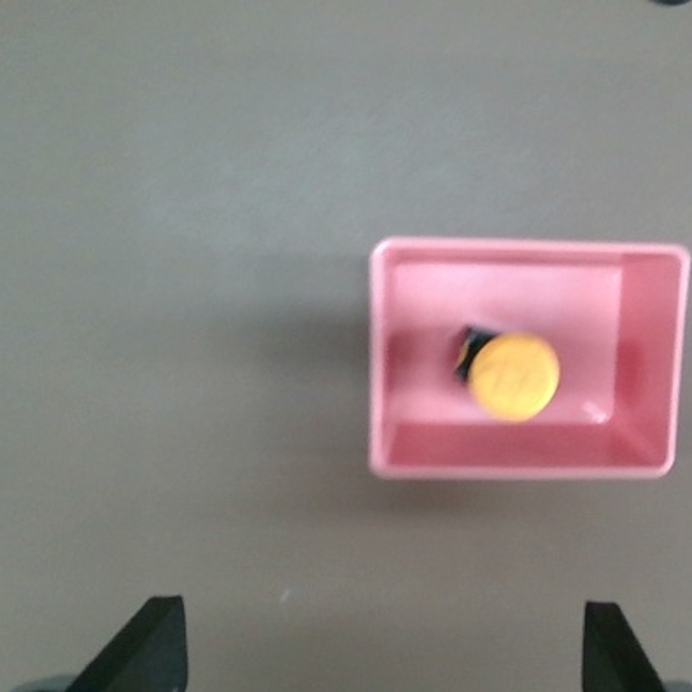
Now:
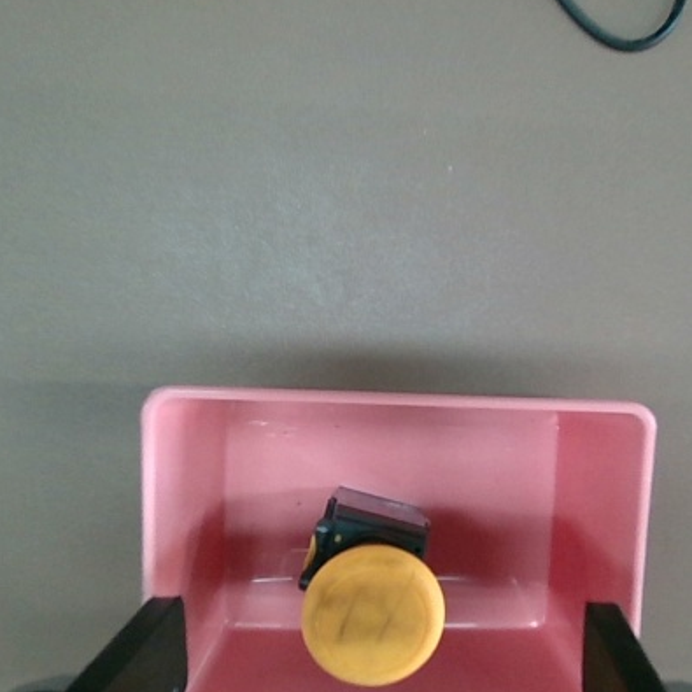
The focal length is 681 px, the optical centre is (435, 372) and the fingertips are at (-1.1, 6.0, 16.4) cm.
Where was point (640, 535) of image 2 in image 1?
[677, 341]
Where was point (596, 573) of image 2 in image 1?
[647, 369]
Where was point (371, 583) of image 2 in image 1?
[514, 355]
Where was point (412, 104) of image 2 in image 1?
[516, 51]
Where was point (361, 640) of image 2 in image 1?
[507, 391]
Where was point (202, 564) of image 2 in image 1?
[390, 364]
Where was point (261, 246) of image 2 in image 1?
[415, 156]
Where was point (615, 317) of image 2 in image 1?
[661, 199]
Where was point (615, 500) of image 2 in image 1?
[660, 318]
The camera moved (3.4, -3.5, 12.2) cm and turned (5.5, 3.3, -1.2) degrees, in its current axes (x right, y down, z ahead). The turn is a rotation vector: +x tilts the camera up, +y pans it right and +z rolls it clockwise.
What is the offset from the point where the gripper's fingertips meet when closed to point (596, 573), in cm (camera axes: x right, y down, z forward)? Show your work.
Same point in image 1: (647, 369)
Lens distortion: small
Corrected for the turn = (647, 369) rotated by (-5.5, -3.3, 1.2) degrees = (605, 438)
Shift in y = 438 - 573 = -135 px
Pixels from centre = 438 - 372 = 66 px
Depth = (focal length * move down - pixels from centre * move ahead) / shift = (681 * (-3.5) - 66 * 12.2) / (-135) = (-2383.5 - 805.2) / (-135) = -3188.7 / (-135) = 23.6 cm
Right of the camera = (x - centre x) * depth / focal length = (596 - 435) * 23.6 / 681 = 5.6 cm
Down from the camera = (y - centre y) * depth / focal length = (573 - 372) * 23.6 / 681 = 7.0 cm
Offset = (right, down, depth) - fingertips = (5.6, 7.0, 23.6) - (-1.1, 6.0, 16.4) = (6.7, 1.0, 7.2) cm
Is that point where the fingertips would close? no
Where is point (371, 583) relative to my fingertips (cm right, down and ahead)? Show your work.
Same point in image 1: (514, 355)
Lens distortion: small
Corrected for the turn = (514, 355) rotated by (-5.5, -3.3, 1.2) degrees = (474, 422)
Shift in y = 422 - 583 = -161 px
Pixels from centre = 422 - 372 = 50 px
Depth = (focal length * move down - pixels from centre * move ahead) / shift = (681 * (-3.5) - 50 * 12.2) / (-161) = (-2383.5 - 610) / (-161) = -2993.5 / (-161) = 18.6 cm
Right of the camera = (x - centre x) * depth / focal length = (371 - 435) * 18.6 / 681 = -1.7 cm
Down from the camera = (y - centre y) * depth / focal length = (583 - 372) * 18.6 / 681 = 5.8 cm
Offset = (right, down, depth) - fingertips = (-1.7, 5.8, 18.6) - (-1.1, 6.0, 16.4) = (-0.6, -0.2, 2.2) cm
Is that point where the fingertips would close? no
